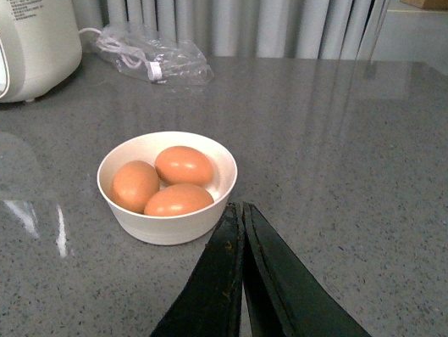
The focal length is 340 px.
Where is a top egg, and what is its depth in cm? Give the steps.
Location: (179, 165)
Edge pixels: (155, 164), (212, 167)
Apparent span = √((212 − 155)² + (167 − 164)²) = 57 px
Real span ≈ 5.5 cm
Distance from the camera = focal length × real span ÷ apparent span = 340 × 5.5 ÷ 57 = 32.8 cm
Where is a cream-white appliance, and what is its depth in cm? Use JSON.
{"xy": [8, 43], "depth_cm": 42.1}
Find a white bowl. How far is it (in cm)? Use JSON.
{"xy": [181, 228], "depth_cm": 25.8}
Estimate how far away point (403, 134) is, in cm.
44.1
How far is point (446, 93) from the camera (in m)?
0.55
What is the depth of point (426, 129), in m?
0.46
